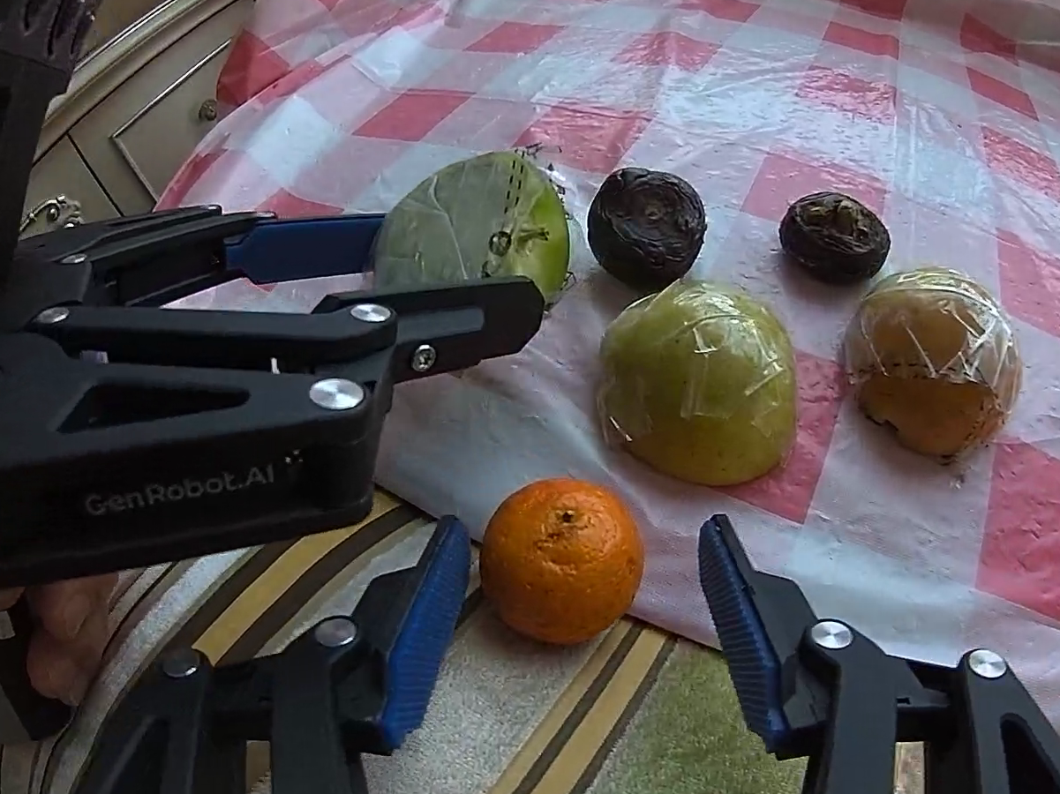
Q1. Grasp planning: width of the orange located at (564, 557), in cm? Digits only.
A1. 3.5

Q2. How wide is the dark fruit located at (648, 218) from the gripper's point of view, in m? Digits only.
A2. 0.039

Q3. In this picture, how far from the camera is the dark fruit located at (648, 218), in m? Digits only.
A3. 0.171

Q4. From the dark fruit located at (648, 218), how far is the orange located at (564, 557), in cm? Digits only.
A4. 11.3

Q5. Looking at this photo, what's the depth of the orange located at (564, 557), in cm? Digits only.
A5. 10.9

